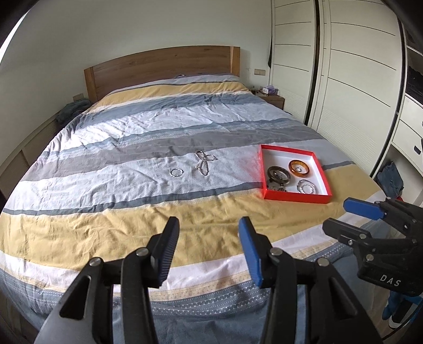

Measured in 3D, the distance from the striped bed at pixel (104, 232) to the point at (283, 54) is 230 cm.
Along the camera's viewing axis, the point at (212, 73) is 169 cm out.
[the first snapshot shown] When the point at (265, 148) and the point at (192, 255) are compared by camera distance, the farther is the point at (265, 148).
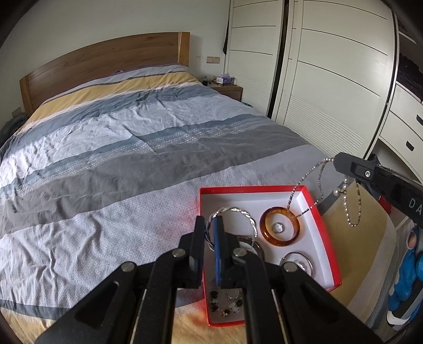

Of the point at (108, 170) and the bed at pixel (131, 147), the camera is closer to the point at (108, 170).
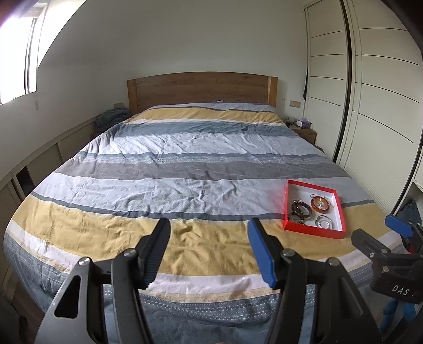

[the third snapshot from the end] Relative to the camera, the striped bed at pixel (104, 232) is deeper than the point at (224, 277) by 6 cm.
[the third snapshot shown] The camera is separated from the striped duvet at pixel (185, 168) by 69 cm.
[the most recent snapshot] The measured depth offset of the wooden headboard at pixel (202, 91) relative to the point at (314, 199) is 129 cm.
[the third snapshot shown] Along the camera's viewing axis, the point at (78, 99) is 126 cm out.
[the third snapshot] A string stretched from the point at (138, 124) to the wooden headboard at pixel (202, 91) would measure 87 cm.
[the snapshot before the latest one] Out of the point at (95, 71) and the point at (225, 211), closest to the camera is the point at (225, 211).
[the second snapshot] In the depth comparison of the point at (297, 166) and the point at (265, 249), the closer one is the point at (265, 249).
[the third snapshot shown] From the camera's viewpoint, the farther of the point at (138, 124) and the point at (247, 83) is the point at (247, 83).
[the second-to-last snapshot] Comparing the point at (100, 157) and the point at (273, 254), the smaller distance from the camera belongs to the point at (273, 254).
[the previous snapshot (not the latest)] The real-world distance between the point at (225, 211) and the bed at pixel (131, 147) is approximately 31 cm.
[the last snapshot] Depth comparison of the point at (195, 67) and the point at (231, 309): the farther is the point at (195, 67).
